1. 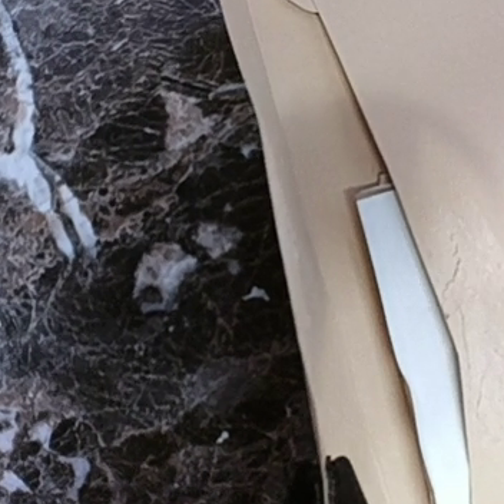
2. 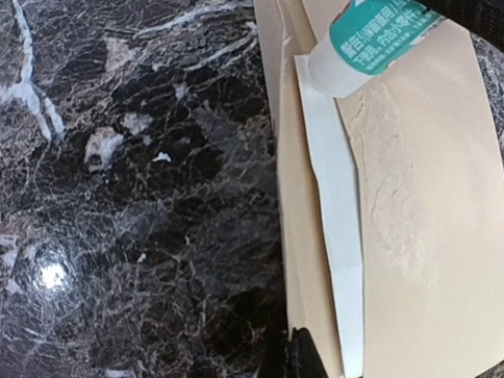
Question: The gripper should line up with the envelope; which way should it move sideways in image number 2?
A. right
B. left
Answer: A

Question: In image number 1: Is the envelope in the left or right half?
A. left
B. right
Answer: B

